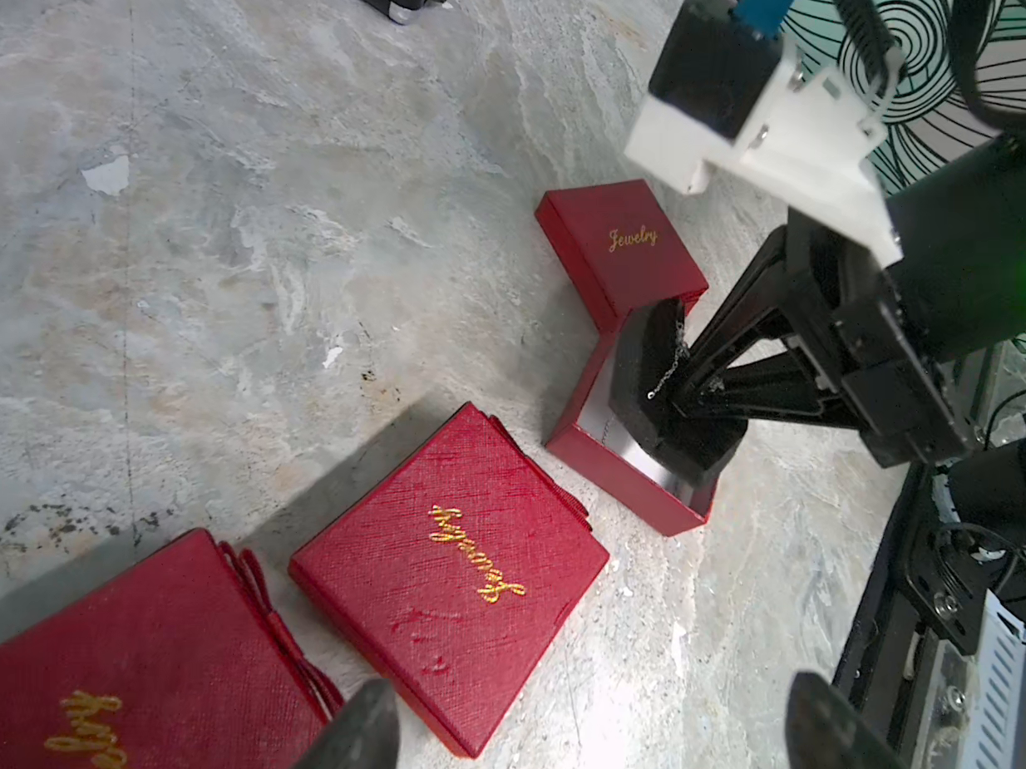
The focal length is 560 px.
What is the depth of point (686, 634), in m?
0.273
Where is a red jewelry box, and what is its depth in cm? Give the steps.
Pixel: (449, 571)
Opposite edges: (381, 482), (541, 655)
Size in the image = √((541 - 381)² + (655 - 482)²) = 236 px
Actual size ≈ 8.2 cm
Depth = focal length × actual size / size in the image = 560 × 8.2 / 236 = 19.5 cm
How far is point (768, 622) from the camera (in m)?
0.299
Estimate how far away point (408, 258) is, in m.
0.287
